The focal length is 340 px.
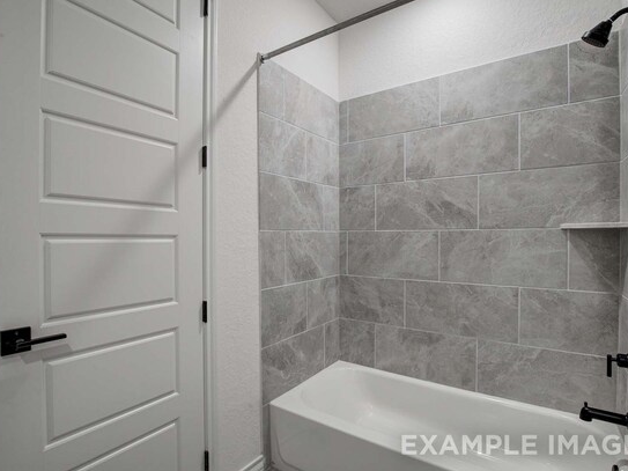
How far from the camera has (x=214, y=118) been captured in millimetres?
1588

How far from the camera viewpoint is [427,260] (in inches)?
85.3

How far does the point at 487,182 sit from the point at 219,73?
1548 millimetres

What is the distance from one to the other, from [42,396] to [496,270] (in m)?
2.12

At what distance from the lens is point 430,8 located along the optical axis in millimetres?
2177

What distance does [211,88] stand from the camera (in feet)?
5.14

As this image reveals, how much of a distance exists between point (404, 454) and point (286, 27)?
232cm

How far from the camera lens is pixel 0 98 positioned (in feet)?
3.13

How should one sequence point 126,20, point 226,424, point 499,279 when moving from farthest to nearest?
point 499,279
point 226,424
point 126,20

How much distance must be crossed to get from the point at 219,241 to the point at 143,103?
661mm

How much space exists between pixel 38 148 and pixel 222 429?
1.43m

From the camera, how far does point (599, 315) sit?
1.74 m

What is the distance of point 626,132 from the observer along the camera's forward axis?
1.55 meters

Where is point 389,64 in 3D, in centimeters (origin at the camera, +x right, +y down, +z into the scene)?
(49, -114, 230)

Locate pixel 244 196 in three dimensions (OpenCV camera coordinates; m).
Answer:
(-0.37, -0.20, 1.76)

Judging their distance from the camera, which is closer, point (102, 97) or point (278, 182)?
point (102, 97)

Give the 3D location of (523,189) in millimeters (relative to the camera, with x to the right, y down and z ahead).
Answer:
(1113, -247, 1881)

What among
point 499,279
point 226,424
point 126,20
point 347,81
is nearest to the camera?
point 126,20

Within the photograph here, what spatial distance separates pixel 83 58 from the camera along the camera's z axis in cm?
113

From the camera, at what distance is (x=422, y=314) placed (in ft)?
7.18

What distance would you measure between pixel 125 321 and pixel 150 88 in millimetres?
917

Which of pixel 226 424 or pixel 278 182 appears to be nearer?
pixel 226 424
